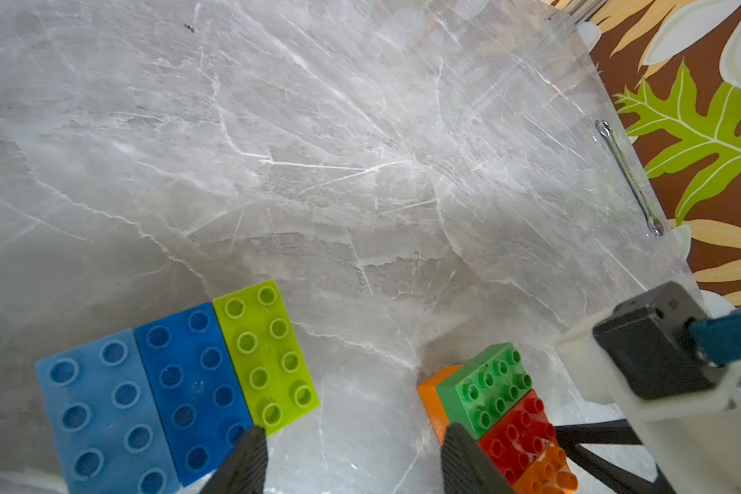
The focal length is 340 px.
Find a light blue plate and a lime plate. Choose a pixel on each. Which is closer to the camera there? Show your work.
Light blue plate: at (107, 426), depth ≈ 12.7 cm
Lime plate: at (267, 351), depth ≈ 16.3 cm
Comparison: 12.7 < 16.3
Answer: light blue plate
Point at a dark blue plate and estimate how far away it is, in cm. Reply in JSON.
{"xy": [193, 393], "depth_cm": 14.3}
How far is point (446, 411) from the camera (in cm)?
21.6
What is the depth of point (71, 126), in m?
0.189
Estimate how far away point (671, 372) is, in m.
0.125
